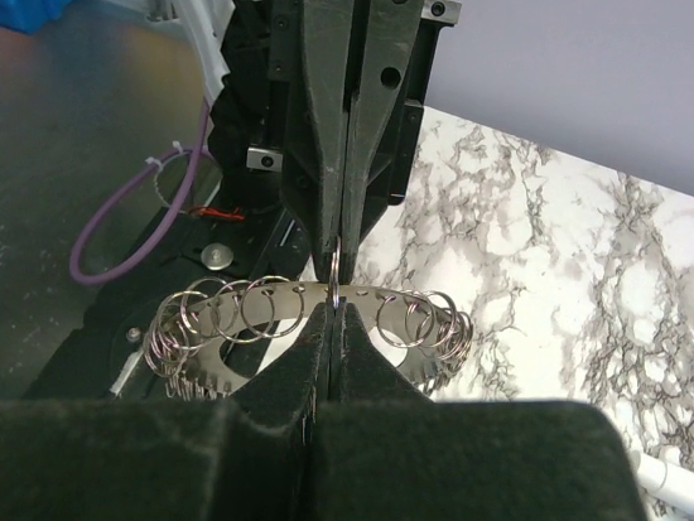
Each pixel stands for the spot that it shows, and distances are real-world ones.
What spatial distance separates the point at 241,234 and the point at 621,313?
15.85 inches

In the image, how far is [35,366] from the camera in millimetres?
394

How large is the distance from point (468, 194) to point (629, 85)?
0.251 meters

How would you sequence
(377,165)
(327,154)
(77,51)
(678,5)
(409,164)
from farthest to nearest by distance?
(77,51)
(678,5)
(409,164)
(377,165)
(327,154)

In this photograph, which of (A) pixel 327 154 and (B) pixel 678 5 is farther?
(B) pixel 678 5

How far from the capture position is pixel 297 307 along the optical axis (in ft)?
0.614

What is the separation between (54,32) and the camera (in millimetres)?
635

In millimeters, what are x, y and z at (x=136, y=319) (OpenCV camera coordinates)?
(-180, 51, 428)

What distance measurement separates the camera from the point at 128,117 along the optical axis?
22.22 inches

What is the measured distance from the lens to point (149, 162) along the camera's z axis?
525mm

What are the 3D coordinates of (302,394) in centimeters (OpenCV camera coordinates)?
(-0.7, 2.2, 8.4)

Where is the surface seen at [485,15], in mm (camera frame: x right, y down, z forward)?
(167, -297, 586)

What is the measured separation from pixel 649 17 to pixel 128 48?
2.072ft

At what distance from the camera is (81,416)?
0.034m

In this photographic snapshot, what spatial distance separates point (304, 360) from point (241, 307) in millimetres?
92

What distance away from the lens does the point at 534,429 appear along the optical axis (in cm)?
3.3

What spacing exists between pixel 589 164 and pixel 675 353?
272mm

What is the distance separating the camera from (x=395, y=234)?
20.85 inches

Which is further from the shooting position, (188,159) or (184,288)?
(188,159)

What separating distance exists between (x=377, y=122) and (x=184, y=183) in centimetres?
25.4

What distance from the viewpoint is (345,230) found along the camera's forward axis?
17.4cm

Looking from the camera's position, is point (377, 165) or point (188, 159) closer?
point (377, 165)

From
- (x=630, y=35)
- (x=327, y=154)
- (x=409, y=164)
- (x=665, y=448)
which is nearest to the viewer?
(x=327, y=154)
